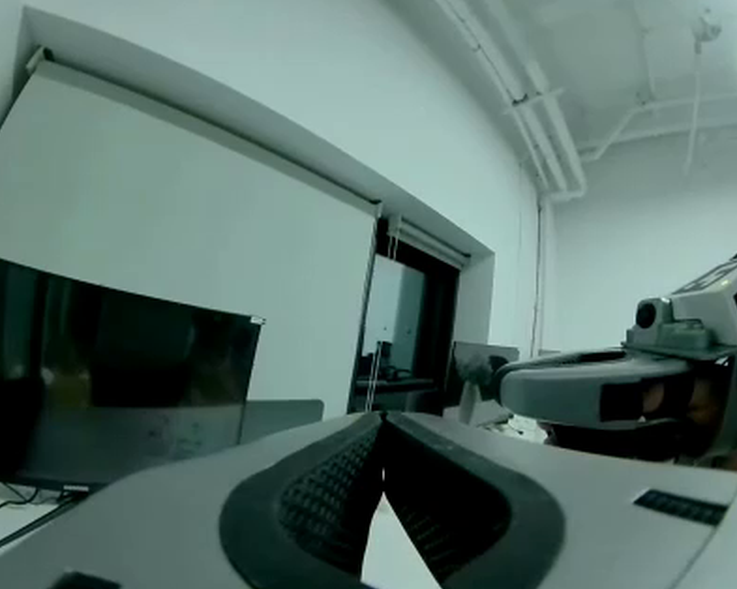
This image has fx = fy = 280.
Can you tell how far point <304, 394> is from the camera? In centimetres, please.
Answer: The depth is 101.3 centimetres.
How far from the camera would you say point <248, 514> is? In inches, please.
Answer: Approximately 1.9 inches.
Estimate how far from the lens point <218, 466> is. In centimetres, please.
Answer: About 6.5 centimetres.
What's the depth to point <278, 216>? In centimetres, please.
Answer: It's about 92.1 centimetres away.
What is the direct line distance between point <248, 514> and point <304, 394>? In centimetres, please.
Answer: Close to 104.0 centimetres.
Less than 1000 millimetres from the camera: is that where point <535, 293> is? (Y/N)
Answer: N.
